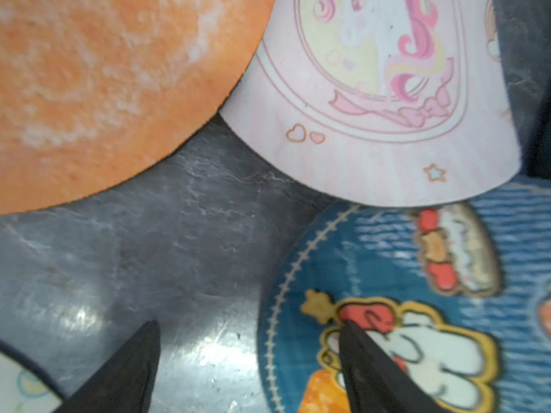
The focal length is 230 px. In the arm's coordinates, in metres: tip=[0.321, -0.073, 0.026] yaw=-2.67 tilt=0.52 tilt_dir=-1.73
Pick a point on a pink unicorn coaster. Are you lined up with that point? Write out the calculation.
Pink unicorn coaster: at (375, 90)
Going straight down, the gripper lands at: (233, 317)
Error right in the image ≈ 0.071 m
Error up in the image ≈ 0.102 m
Image right, in the arm's axes = (cos(yaw), sin(yaw)) = (cos(-2.67), sin(-2.67)) = (-0.891, -0.454)
Image up, in the arm's axes = (-sin(yaw), cos(yaw)) = (0.454, -0.891)
Move = error right * image right + error up * image up = 0.071 * (-0.891, -0.454) + 0.102 * (0.454, -0.891) = (-0.017, -0.123) m
Target = tip + move = (0.321, -0.073) + (-0.017, -0.123) = (0.304, -0.196) m
Length of the move = sqrt((-0.017)^2 + (-0.123)^2) = 0.124 m
Lined up (within 0.02 m)? 0.124 >= 0.02, so no
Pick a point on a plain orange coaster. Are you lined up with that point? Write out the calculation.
Plain orange coaster: at (53, 90)
Going straight down, the gripper lands at: (233, 317)
Error right in the image ≈ -0.064 m
Error up in the image ≈ 0.086 m
Image right, in the arm's axes = (cos(yaw), sin(yaw)) = (cos(-2.67), sin(-2.67)) = (-0.891, -0.454)
Image up, in the arm's axes = (-sin(yaw), cos(yaw)) = (0.454, -0.891)
Move = error right * image right + error up * image up = -0.064 * (-0.891, -0.454) + 0.086 * (0.454, -0.891) = (0.096, -0.048) m
Target = tip + move = (0.321, -0.073) + (0.096, -0.048) = (0.417, -0.121) m
Length of the move = sqrt(0.096^2 + (-0.048)^2) = 0.107 m
Lined up (within 0.02 m)? 0.107 >= 0.02, so no
